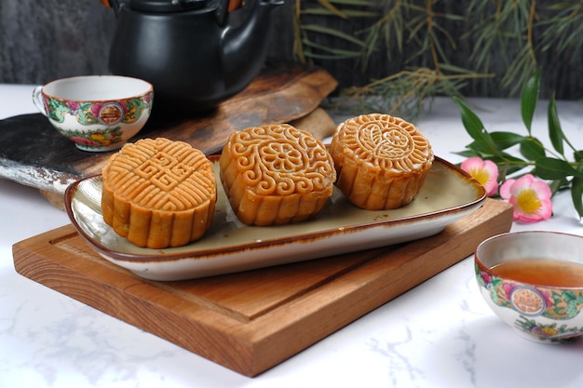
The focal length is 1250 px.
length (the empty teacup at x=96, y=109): 8.2 centimetres
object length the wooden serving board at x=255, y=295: 28.6 centimetres
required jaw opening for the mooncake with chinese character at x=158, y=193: 6.4 centimetres
